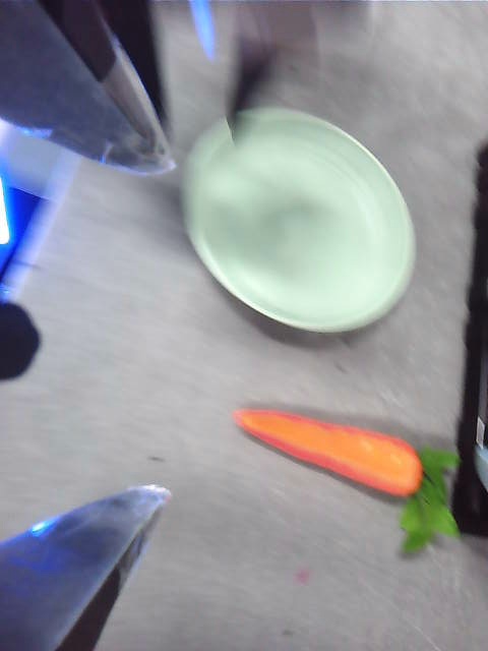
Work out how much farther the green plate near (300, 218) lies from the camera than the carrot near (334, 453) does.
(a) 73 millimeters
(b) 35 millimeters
a

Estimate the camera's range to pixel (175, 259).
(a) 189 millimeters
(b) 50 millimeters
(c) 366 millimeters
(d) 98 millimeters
c

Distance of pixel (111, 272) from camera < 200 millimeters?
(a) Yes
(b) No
b

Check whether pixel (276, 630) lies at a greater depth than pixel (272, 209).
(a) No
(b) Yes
a

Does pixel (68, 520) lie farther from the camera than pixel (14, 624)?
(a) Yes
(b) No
a

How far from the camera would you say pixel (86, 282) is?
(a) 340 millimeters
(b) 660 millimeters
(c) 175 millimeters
a

